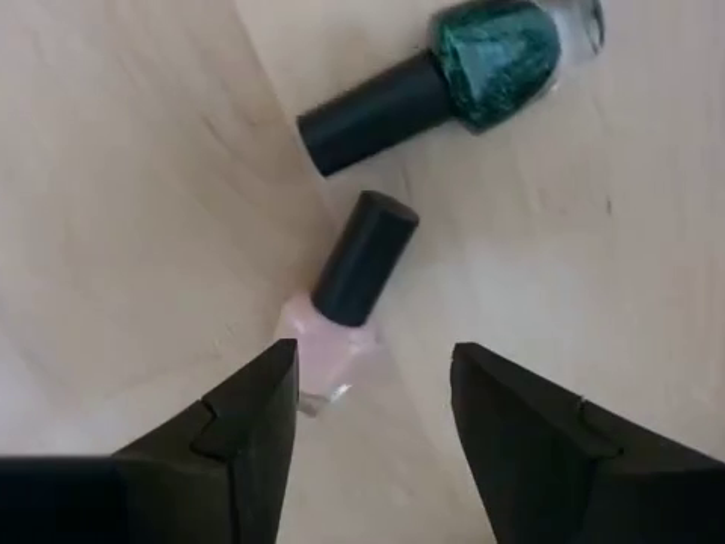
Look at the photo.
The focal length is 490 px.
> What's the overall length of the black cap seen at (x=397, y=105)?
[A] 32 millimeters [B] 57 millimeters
A
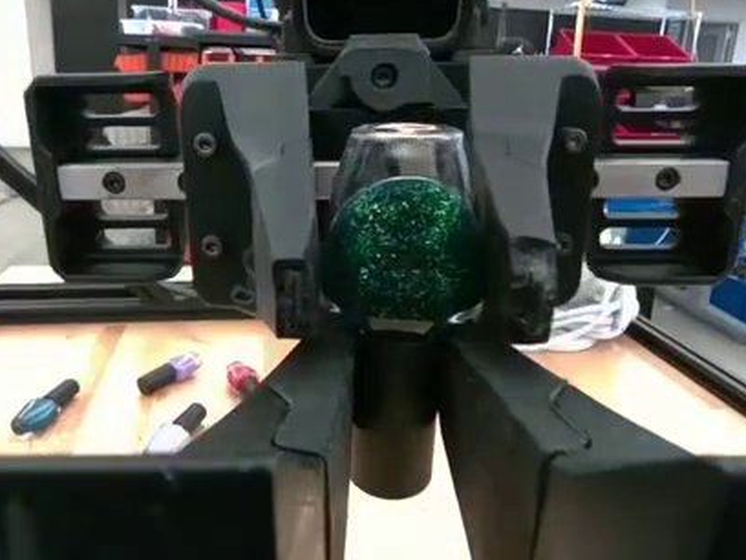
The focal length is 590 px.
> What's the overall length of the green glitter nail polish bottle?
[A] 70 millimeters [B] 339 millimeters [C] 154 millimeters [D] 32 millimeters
D
